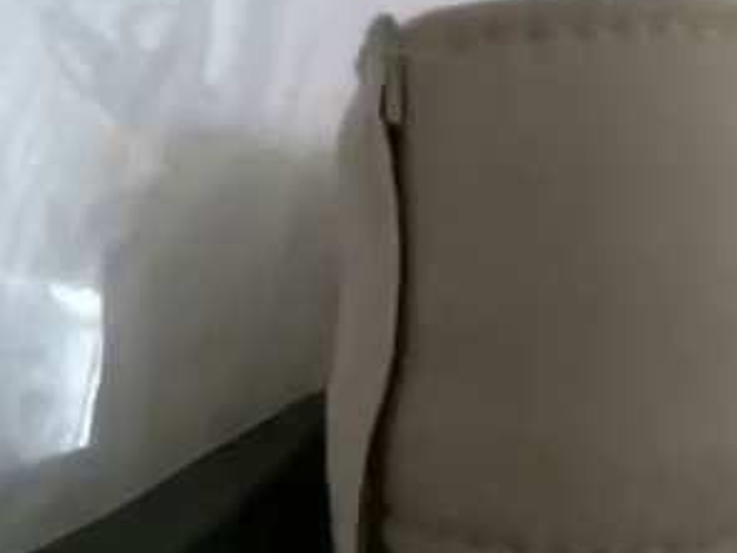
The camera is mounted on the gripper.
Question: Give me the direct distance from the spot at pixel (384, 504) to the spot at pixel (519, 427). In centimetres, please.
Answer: 1.6

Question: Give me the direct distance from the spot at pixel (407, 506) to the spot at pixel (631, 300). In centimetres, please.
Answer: 3.1

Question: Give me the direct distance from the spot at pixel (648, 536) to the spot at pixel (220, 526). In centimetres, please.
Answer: 4.2

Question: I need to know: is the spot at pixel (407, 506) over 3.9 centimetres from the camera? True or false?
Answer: true

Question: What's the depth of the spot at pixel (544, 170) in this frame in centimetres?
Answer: 7.9

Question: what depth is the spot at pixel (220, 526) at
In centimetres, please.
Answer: 7.6

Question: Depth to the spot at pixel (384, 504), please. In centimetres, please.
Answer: 8.3

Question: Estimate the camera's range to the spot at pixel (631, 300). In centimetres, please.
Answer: 7.8

